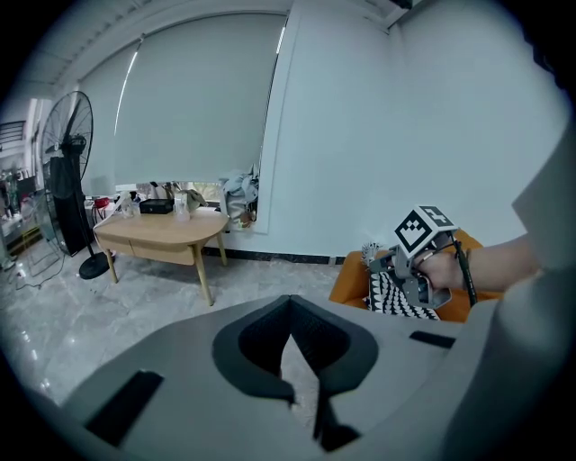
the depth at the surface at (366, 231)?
116.8 centimetres
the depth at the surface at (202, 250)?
114.1 centimetres
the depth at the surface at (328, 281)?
107.9 centimetres
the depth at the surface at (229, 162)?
100.8 centimetres
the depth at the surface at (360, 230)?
116.6 centimetres
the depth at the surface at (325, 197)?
103.1 centimetres
